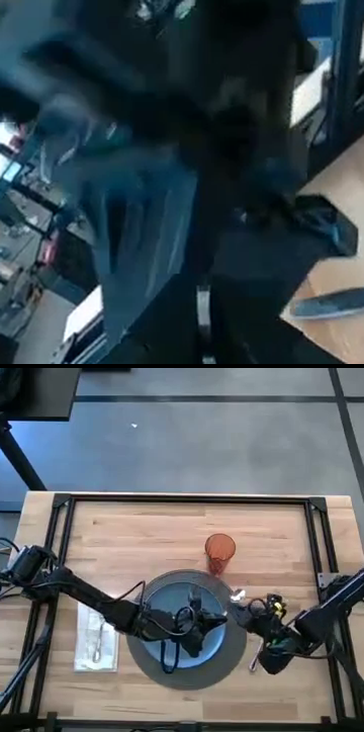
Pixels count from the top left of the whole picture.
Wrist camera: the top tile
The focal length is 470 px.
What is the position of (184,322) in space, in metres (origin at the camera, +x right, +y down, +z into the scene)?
(0.000, 0.023, 0.078)

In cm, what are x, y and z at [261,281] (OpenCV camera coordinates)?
(3.0, 3.8, 17.8)

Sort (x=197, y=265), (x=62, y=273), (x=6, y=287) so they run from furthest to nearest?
(x=6, y=287)
(x=62, y=273)
(x=197, y=265)

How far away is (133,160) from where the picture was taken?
0.454 feet

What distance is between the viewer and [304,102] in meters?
0.524

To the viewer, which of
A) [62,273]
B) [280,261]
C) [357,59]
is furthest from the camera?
[62,273]

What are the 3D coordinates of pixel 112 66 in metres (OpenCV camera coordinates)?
(-0.017, -0.027, 0.114)

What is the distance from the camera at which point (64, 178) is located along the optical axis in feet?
0.498

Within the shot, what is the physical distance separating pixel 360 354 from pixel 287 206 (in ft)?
0.596

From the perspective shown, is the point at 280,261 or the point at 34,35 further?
the point at 280,261

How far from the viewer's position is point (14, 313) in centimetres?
435.0

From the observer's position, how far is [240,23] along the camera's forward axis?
173 millimetres

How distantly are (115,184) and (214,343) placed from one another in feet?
0.230

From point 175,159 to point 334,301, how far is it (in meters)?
0.278

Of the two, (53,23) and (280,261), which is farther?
(280,261)

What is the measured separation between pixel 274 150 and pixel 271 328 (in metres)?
0.098

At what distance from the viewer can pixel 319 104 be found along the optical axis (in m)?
0.475

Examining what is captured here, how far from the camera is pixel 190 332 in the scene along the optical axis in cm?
7.6

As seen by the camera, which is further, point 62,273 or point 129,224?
point 62,273

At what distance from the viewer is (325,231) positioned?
196 mm

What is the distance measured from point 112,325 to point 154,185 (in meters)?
0.046

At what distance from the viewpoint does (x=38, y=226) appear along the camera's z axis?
402.9 cm

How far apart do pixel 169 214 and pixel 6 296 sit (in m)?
4.619
